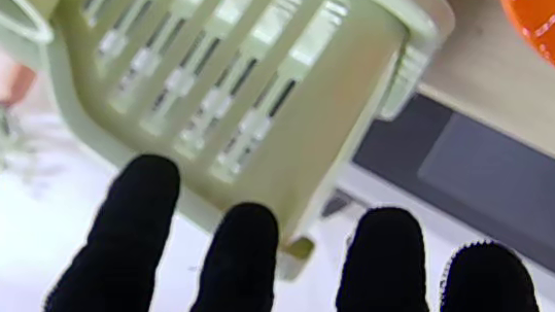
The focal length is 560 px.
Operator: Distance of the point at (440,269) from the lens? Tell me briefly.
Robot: About 675 mm.
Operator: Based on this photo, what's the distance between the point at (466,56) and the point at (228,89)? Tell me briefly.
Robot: Best guess: 260 mm.
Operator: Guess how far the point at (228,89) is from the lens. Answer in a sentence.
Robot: I'd estimate 263 mm.
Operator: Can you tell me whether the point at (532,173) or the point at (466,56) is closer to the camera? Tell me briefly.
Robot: Closer: the point at (466,56)
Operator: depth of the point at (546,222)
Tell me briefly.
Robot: Depth: 638 mm.
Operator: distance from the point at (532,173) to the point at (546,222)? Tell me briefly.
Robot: roughly 51 mm
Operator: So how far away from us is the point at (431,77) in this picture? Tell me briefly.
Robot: Around 555 mm.
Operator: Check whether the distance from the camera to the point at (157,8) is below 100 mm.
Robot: No
